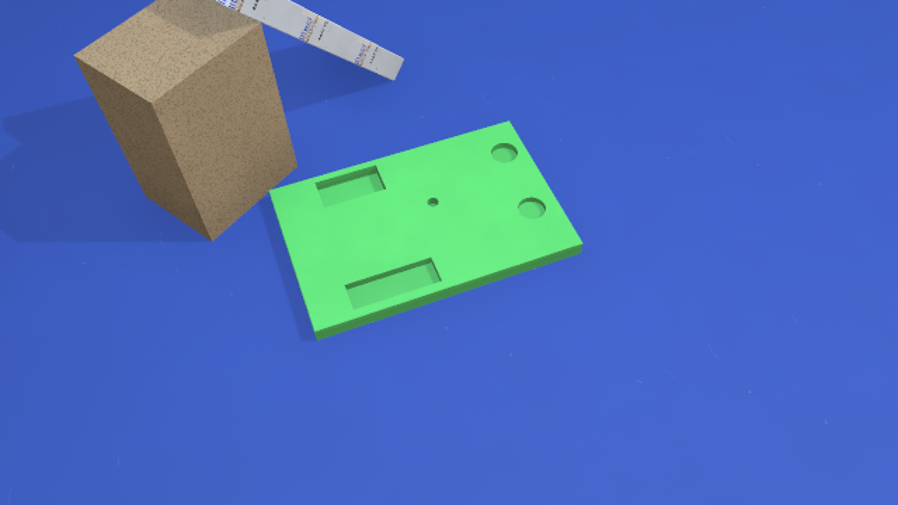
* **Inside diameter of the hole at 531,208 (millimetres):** 17
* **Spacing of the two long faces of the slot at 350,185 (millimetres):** 22
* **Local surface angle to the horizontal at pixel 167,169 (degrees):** 90
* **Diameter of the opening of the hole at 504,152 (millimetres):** 18
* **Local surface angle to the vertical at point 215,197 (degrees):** 0
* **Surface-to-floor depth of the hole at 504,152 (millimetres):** 5
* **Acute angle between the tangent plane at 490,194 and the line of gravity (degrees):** 90
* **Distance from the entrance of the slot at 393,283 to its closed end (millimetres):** 5
